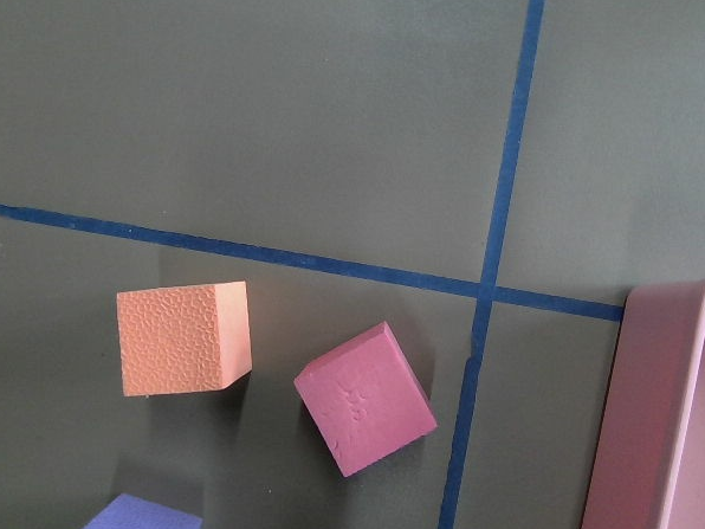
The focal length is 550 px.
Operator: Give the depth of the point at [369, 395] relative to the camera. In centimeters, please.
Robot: 30.8
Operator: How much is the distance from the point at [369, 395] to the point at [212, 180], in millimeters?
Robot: 181
